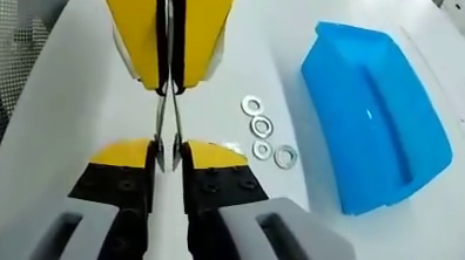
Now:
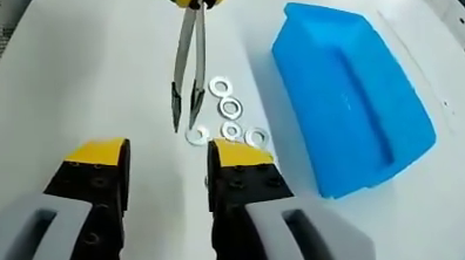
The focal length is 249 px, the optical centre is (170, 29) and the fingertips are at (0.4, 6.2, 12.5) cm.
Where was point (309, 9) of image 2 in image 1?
[338, 28]
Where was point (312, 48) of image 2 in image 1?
[341, 67]
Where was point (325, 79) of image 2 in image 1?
[354, 100]
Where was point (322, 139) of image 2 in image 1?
[347, 159]
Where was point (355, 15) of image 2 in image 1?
[380, 34]
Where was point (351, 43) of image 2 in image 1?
[377, 62]
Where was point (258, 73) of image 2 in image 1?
[289, 92]
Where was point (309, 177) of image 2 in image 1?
[333, 195]
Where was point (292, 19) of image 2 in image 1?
[322, 38]
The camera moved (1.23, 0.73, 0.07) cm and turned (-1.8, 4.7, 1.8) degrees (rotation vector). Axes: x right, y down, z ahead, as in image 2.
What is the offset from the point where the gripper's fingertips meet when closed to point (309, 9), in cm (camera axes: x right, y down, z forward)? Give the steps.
Match in image 1: (338, 28)
Lens distortion: too large to triangulate
Estimated depth ≈ 20.4 cm
Right of the camera ≈ 12.9 cm
Down from the camera ≈ -1.8 cm
Offset = (right, down, depth) − fingertips = (12.9, -1.8, 20.4) − (0.4, 6.2, 12.5) = (12.5, -8.0, 7.9) cm
Is that point where the fingertips would close? no
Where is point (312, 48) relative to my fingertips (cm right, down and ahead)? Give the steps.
Match in image 1: (341, 67)
Lens distortion: too large to triangulate
Estimated depth ≈ 16.4 cm
Right of the camera ≈ 10.7 cm
Down from the camera ≈ 1.4 cm
Offset = (right, down, depth) − fingertips = (10.7, 1.4, 16.4) − (0.4, 6.2, 12.5) = (10.3, -4.8, 3.9) cm
Is that point where the fingertips would close? no
